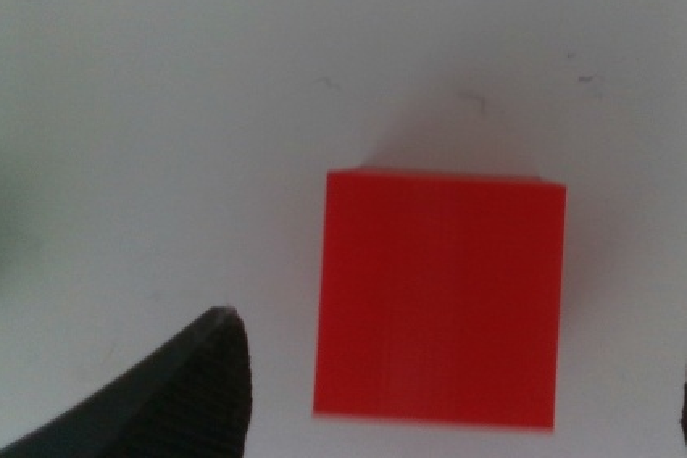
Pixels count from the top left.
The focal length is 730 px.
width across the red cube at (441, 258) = 5.0cm
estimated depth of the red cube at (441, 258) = 15.3cm
